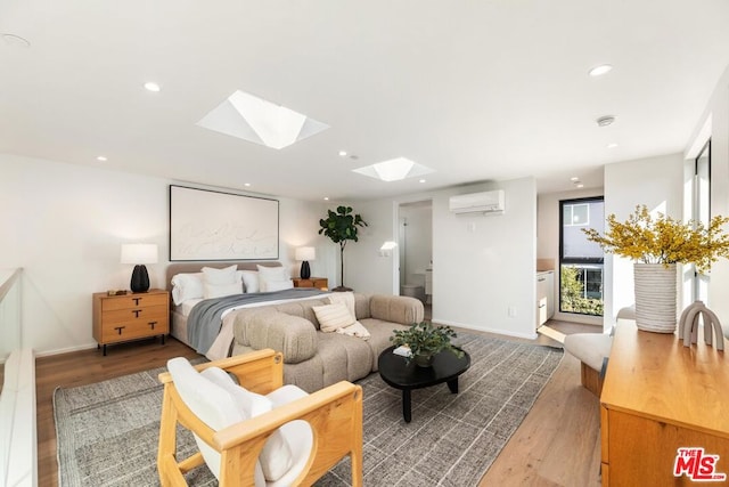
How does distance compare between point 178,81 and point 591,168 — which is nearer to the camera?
point 178,81

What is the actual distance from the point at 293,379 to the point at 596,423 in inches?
86.0

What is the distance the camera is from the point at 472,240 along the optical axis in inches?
191

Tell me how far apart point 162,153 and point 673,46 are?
4.14 metres

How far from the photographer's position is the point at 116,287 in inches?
158

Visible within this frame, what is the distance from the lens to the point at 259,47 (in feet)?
5.13

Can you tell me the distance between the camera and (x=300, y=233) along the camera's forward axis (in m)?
6.17

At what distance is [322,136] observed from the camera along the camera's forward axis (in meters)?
2.81

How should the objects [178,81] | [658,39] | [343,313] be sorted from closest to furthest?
[658,39]
[178,81]
[343,313]

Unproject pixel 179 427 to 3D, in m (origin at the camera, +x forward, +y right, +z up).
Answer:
(2.11, -1.29, -1.27)

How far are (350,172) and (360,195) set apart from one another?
5.53 ft

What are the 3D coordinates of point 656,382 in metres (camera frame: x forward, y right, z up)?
(0.99, 0.95, -0.45)

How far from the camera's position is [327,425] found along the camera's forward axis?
1.34 meters

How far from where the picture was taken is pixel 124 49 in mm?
1574

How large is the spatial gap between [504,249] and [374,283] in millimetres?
2659

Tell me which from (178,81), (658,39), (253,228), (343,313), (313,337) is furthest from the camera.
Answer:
(253,228)

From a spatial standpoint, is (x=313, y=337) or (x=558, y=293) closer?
(x=313, y=337)

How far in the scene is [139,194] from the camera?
165 inches

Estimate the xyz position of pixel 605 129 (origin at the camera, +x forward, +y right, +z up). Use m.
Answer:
(2.62, 2.08, 0.98)

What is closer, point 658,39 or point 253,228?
point 658,39

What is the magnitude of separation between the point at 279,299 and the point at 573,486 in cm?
323

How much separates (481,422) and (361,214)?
15.8 ft

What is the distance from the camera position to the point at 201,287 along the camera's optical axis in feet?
14.0
